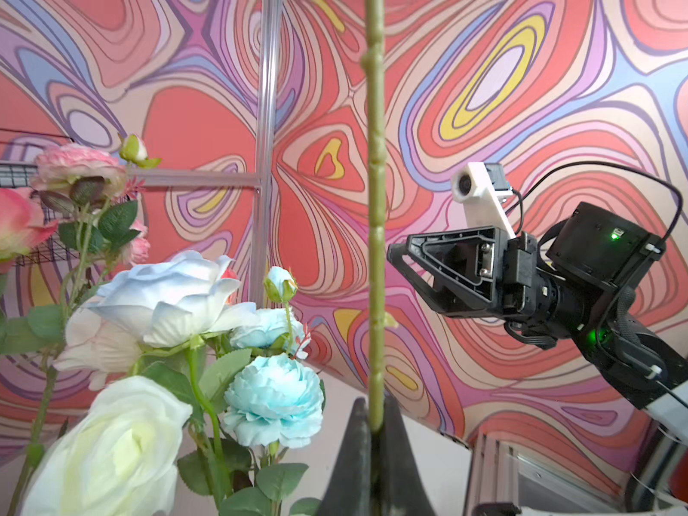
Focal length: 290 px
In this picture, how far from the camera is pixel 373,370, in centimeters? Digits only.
7.3

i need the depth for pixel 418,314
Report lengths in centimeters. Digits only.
69.7

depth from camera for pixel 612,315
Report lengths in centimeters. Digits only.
24.6

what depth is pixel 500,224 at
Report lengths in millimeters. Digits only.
262

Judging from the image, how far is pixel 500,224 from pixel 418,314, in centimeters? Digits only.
46.6

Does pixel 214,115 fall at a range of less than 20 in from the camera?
Nope

